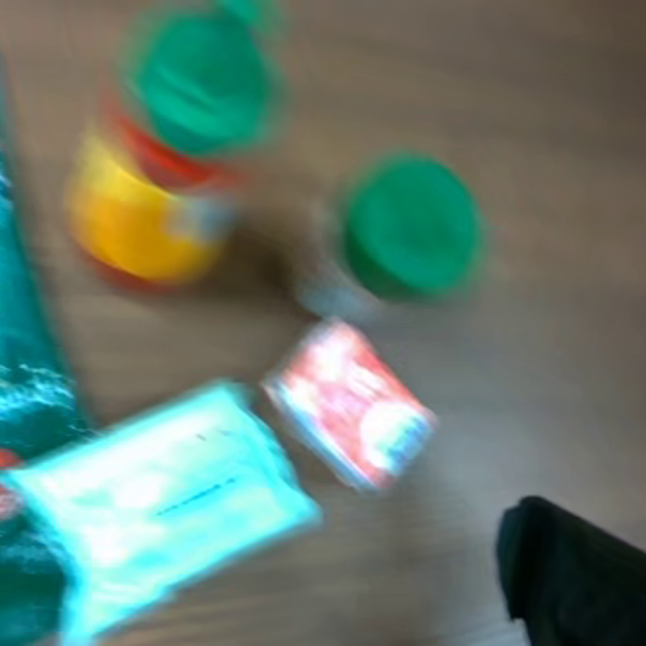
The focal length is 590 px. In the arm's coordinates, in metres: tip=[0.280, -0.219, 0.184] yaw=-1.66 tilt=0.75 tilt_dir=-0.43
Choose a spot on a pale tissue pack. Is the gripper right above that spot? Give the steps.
Pale tissue pack: at (173, 494)
Spot straight below the gripper: (114, 488)
Gap right in the picture ≈ 0.026 m
Gap up in the picture ≈ -0.002 m
Picture right, in the arm's axes = (cos(yaw), sin(yaw)) = (cos(-1.66), sin(-1.66)) = (-0.089, -0.996)
Picture up, in the arm's axes = (-sin(yaw), cos(yaw)) = (0.996, -0.089)
Move = gap right * picture right + gap up * picture up = 0.026 * (-0.089, -0.996) + (-0.002) * (0.996, -0.089) = (-0.004, -0.026) m
New position = tip + move = (0.280, -0.219) + (-0.004, -0.026) = (0.276, -0.245) m
Distance to move = sqrt((-0.004)^2 + (-0.026)^2) = 0.026 m
Lined up (within 0.02 m)? 0.026 >= 0.02, so no
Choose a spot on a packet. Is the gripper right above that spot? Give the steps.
Packet: at (356, 415)
Spot straight below the gripper: (114, 488)
Gap right in the picture ≈ 0.118 m
Gap up in the picture ≈ 0.037 m
Picture right, in the arm's axes = (cos(yaw), sin(yaw)) = (cos(-1.66), sin(-1.66)) = (-0.089, -0.996)
Picture up, in the arm's axes = (-sin(yaw), cos(yaw)) = (0.996, -0.089)
Move = gap right * picture right + gap up * picture up = 0.118 * (-0.089, -0.996) + 0.037 * (0.996, -0.089) = (0.026, -0.121) m
New position = tip + move = (0.280, -0.219) + (0.026, -0.121) = (0.306, -0.340) m
Distance to move = sqrt(0.026^2 + (-0.121)^2) = 0.124 m
Lined up (within 0.02 m)? 0.124 >= 0.02, so no
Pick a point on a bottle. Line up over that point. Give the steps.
Bottle: at (189, 110)
Spot straight below the gripper: (114, 488)
Gap right in the picture ≈ 0.001 m
Gap up in the picture ≈ 0.105 m
Picture right, in the arm's axes = (cos(yaw), sin(yaw)) = (cos(-1.66), sin(-1.66)) = (-0.089, -0.996)
Picture up, in the arm's axes = (-sin(yaw), cos(yaw)) = (0.996, -0.089)
Move = gap right * picture right + gap up * picture up = 0.001 * (-0.089, -0.996) + 0.105 * (0.996, -0.089) = (0.104, -0.010) m
New position = tip + move = (0.280, -0.219) + (0.104, -0.010) = (0.384, -0.229) m
Distance to move = sqrt(0.104^2 + (-0.010)^2) = 0.104 m
Lined up already (within 0.02 m)? 0.104 >= 0.02, so no
